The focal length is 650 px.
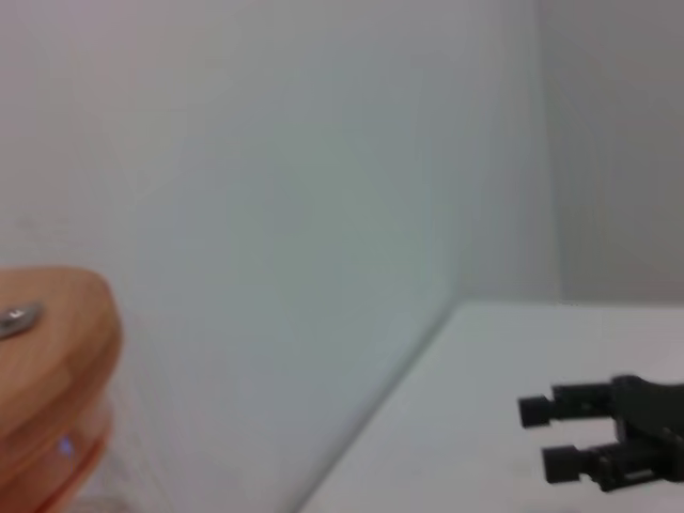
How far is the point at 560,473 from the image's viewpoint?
0.375m

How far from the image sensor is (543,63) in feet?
3.714

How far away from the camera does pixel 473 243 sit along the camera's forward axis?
90.7cm

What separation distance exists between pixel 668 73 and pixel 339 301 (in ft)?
2.495

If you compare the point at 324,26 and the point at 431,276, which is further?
the point at 431,276

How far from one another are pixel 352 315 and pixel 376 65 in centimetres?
25.8

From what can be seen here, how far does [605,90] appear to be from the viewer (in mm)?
1100

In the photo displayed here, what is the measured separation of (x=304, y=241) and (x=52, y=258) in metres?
0.243

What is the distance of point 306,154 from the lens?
0.572 meters

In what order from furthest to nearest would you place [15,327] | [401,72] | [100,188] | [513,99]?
[513,99] → [401,72] → [100,188] → [15,327]

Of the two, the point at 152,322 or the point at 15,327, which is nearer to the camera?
the point at 15,327

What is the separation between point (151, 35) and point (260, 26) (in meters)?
0.117

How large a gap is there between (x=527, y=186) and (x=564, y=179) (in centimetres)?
12.5

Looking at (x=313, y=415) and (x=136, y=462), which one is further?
(x=313, y=415)

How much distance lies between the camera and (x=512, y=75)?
1.024m

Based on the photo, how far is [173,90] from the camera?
1.439 ft

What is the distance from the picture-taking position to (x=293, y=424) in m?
0.561

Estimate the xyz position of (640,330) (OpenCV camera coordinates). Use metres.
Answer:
(0.335, 0.078, 0.721)

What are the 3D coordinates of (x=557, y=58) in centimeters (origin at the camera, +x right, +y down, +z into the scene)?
(37.7, -34.2, 111.4)

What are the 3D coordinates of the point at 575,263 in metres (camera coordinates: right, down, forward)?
(0.452, 0.007, 1.231)

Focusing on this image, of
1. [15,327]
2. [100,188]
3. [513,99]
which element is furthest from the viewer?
[513,99]

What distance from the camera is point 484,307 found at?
84.5cm

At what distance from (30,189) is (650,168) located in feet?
3.404
